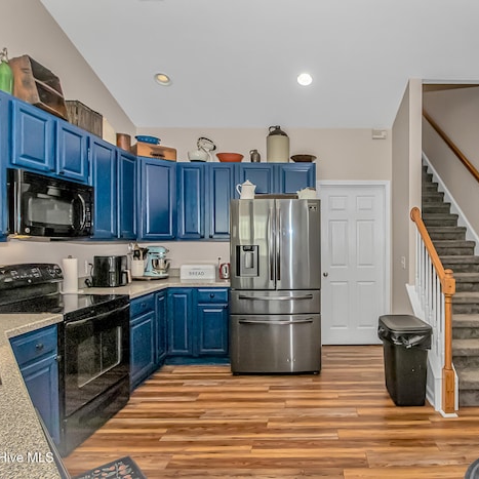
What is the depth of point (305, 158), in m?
4.49
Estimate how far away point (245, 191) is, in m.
3.98
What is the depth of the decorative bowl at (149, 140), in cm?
426.2
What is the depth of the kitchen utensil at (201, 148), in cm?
456.6
